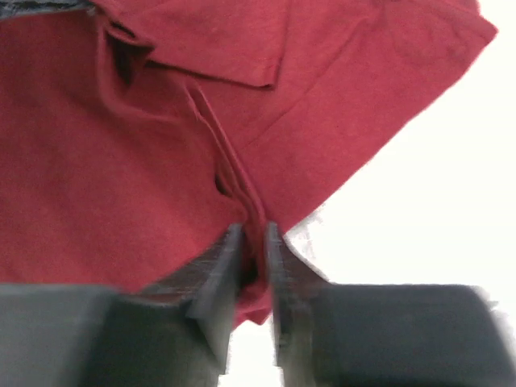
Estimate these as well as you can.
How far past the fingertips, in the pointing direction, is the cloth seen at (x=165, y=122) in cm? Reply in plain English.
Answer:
About 9.0 cm.
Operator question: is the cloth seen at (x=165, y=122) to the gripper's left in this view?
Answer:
yes
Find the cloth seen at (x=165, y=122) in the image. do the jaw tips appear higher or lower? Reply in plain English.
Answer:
In the image, the jaw tips appear lower than the cloth seen at (x=165, y=122).
